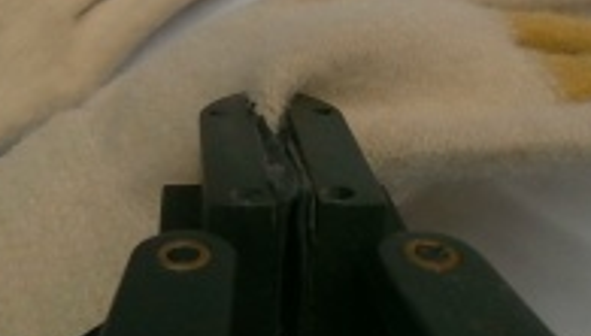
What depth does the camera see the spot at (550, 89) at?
0.14 metres
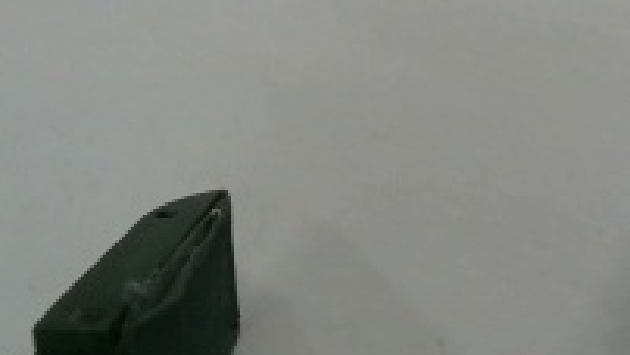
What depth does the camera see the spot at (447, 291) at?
0.11 metres
